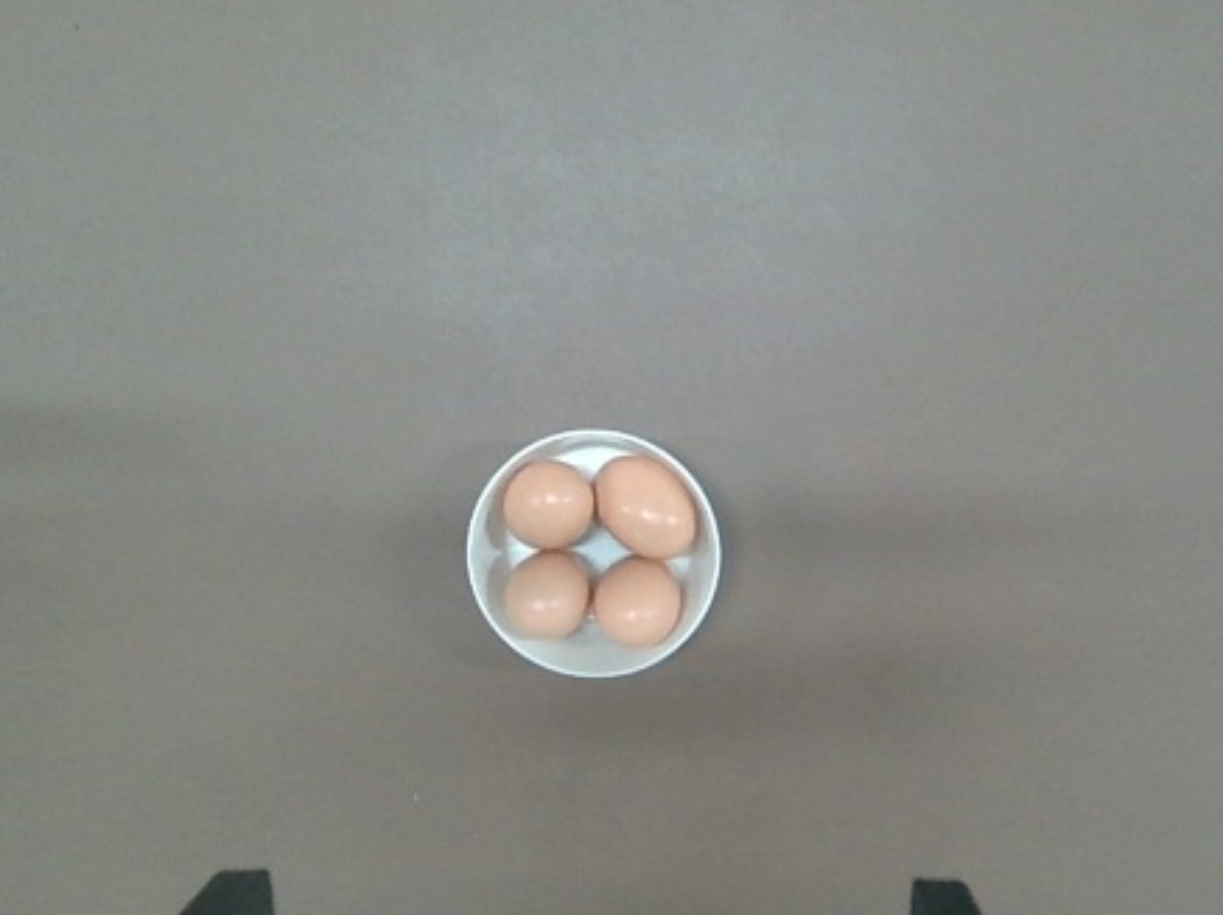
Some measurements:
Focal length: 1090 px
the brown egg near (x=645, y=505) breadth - 1.8 inches
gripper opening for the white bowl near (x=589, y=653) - 4.7 inches
